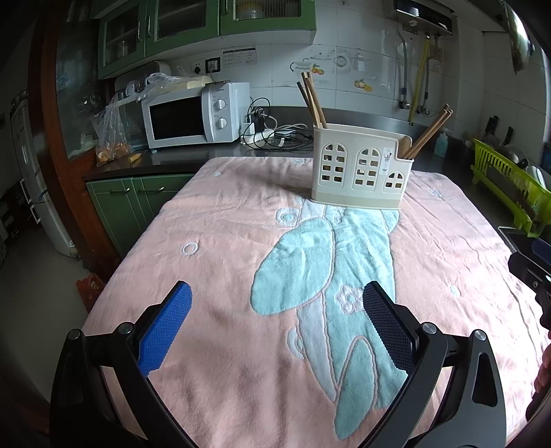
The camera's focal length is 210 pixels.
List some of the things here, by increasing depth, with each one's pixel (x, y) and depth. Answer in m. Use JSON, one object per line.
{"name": "pink blanket", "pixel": [232, 375], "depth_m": 0.159}
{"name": "wooden chopstick", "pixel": [437, 123], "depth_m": 0.238}
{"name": "beige plastic utensil holder", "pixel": [359, 167], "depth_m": 0.342}
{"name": "clear plastic bag", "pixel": [157, 84], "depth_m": 0.641}
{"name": "white microwave oven", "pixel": [215, 112], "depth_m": 0.698}
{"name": "clear plastic bag", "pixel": [108, 124], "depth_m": 0.728}
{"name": "white power strip", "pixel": [249, 139], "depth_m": 0.784}
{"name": "green cabinet", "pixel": [125, 207], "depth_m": 0.795}
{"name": "soap dispenser bottle", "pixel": [442, 143], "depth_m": 0.797}

